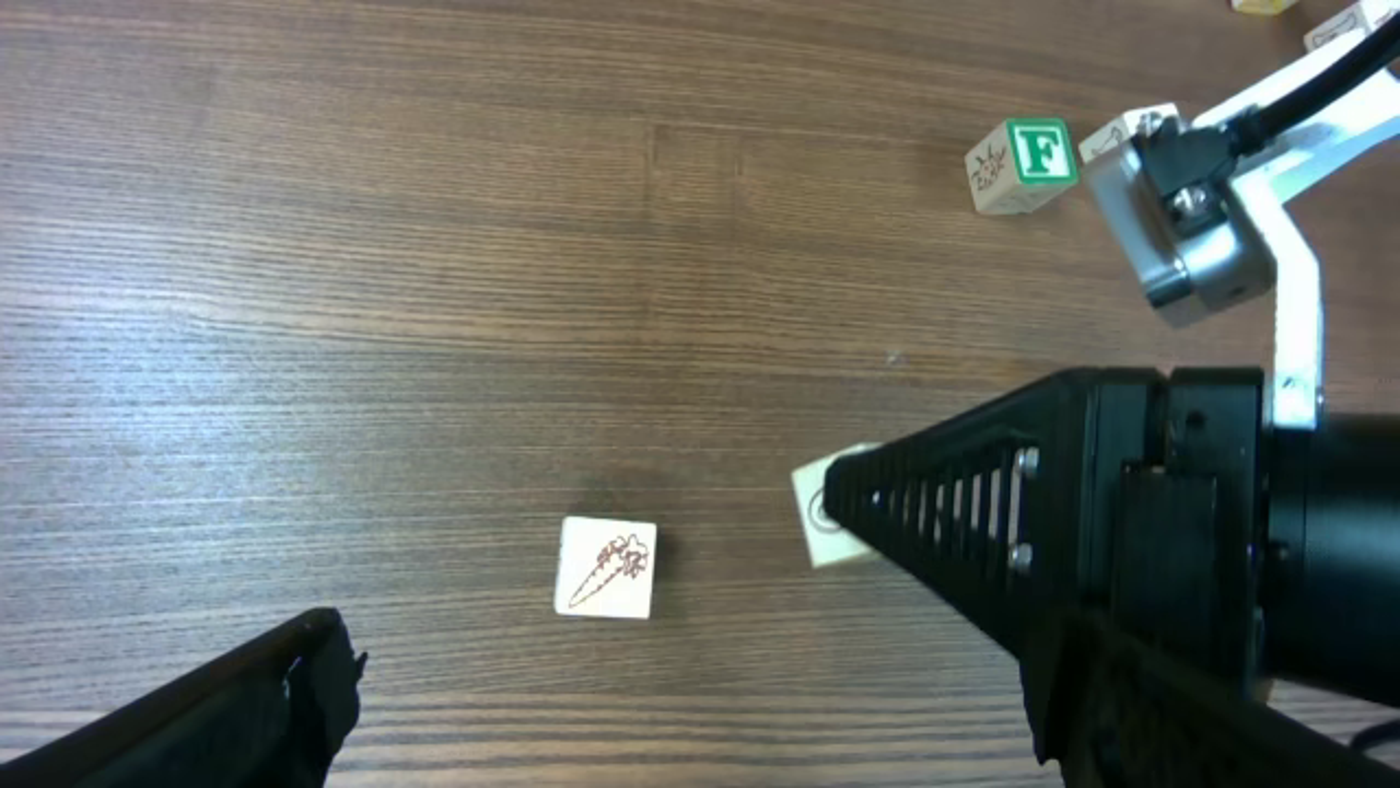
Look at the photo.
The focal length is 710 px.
Input: If I'm looking through this camera, how far away is the small pale cube at (604, 546)? Reply in plain English.
Output: The depth is 224mm.
Input: Can you estimate how wide the small pale cube at (604, 546) actually is? Reply in plain English.
Output: It's about 29mm across.
